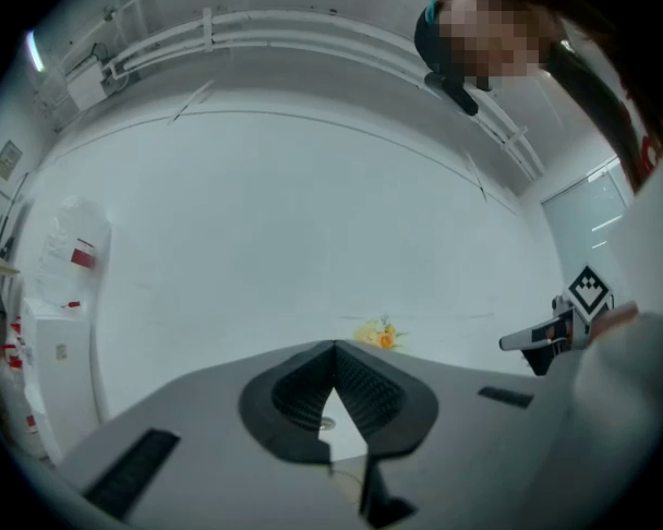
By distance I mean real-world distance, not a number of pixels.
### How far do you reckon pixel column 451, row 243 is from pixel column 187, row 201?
125 centimetres

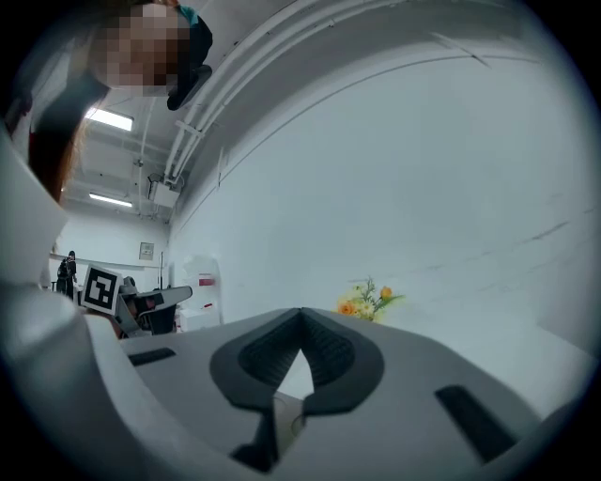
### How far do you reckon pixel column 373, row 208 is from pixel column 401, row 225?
12 centimetres

